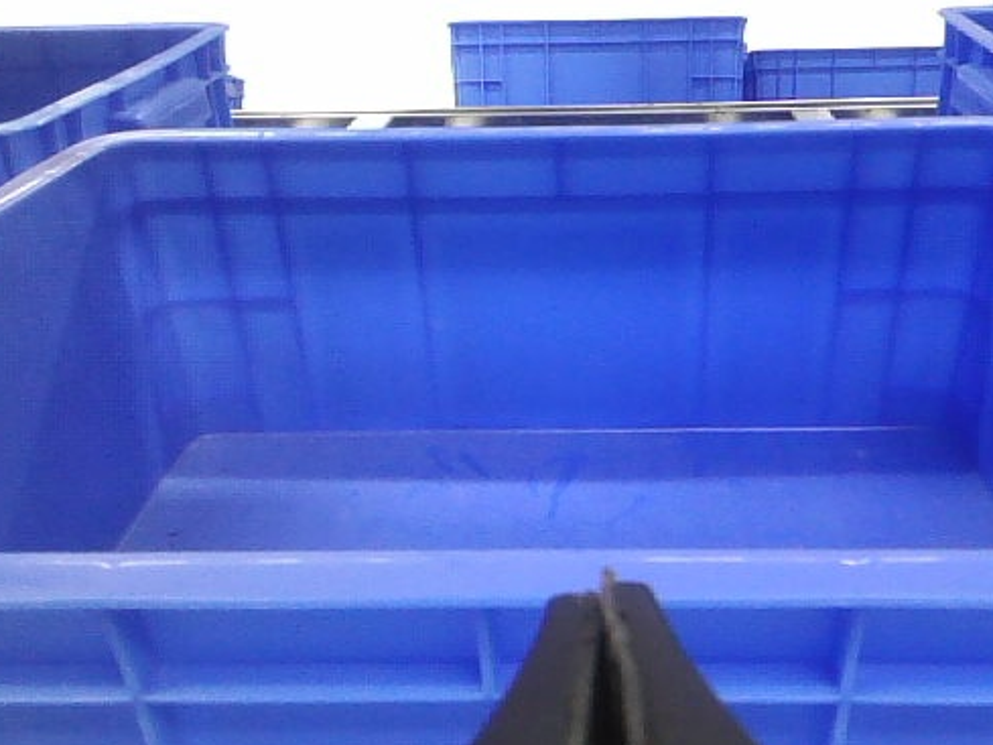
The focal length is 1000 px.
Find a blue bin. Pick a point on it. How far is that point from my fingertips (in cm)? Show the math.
Where the fingertips would meet: pixel (608, 665), depth: about 11.7 cm
Blue bin: pixel (632, 59), depth: about 145.5 cm
Forward = object depth - fingertip depth = 145.5 - 11.7 = 133.8 cm
Right of the fingertips: about 6.9 cm
Down from the fingertips: about -51.2 cm
Distance = sqrt(forward^2 + right^2 + down^2) = sqrt(133.8^2 + 6.9^2 + (-51.2)^2) = 143.4 cm
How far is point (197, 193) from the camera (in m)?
0.468
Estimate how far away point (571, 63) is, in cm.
145.7
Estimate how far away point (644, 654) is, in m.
0.095
